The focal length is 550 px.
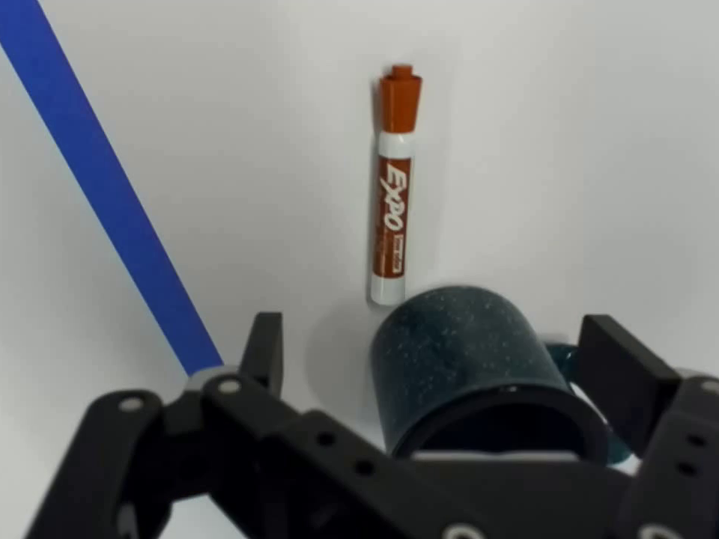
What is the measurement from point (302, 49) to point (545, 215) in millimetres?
145

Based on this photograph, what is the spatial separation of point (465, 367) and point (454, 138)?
0.347 feet

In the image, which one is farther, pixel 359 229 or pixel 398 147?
pixel 359 229

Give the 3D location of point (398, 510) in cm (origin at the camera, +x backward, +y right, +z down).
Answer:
(-7.4, 0.5, 3.2)

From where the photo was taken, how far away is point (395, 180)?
26.3 cm

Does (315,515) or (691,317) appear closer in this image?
(315,515)

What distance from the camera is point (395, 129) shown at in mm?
251

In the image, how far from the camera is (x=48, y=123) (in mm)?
239

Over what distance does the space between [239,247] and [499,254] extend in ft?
0.448

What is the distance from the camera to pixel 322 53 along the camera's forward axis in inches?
9.31

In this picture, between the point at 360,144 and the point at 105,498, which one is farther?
the point at 360,144

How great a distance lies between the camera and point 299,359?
1.044ft

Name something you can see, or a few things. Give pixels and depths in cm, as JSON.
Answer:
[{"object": "marker", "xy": [392, 209], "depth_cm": 26.9}, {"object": "dark green speckled cup", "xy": [454, 351], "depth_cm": 25.5}]

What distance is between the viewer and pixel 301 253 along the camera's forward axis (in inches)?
11.17

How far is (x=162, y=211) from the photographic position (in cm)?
26.5

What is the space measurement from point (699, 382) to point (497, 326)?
14.7cm

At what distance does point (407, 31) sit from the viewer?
0.236m

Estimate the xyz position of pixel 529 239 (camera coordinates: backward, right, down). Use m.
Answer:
(-0.292, 0.088, -0.016)
